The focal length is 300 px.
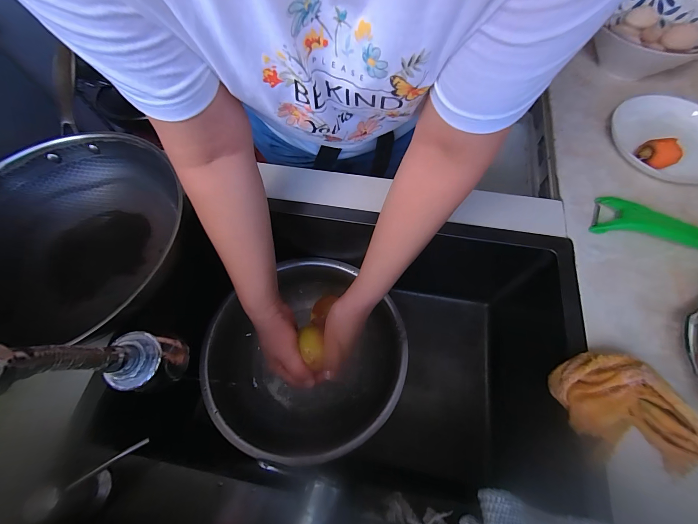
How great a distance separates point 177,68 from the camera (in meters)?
0.238

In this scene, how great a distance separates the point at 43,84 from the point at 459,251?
122.1 cm

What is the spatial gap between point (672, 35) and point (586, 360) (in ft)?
1.963

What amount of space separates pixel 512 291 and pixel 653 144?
285 mm

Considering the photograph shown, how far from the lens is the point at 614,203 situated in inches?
17.13

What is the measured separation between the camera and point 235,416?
467mm

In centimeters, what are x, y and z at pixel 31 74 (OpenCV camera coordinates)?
(-87.6, -51.8, 83.6)

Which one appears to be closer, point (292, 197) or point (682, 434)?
point (682, 434)

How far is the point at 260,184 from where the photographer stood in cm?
38.3

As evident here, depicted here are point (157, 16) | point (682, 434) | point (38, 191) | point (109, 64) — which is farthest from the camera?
point (38, 191)

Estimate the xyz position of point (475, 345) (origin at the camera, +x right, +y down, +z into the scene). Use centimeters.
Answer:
(23.3, 15.3, 55.7)

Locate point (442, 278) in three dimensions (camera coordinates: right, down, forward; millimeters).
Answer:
(195, 33, 631)

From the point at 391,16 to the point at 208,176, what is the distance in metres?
0.233

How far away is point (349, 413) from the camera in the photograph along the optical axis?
47.3 cm

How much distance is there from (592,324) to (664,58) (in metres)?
0.519

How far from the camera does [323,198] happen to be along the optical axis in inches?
19.26

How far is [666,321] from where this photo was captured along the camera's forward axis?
379 millimetres

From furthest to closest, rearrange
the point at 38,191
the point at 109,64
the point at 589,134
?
the point at 589,134
the point at 38,191
the point at 109,64

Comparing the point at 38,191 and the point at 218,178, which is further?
the point at 38,191

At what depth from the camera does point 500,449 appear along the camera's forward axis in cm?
46.6

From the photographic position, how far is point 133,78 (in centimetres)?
23.4

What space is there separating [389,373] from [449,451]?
0.158 meters

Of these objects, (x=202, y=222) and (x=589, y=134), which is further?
(x=589, y=134)
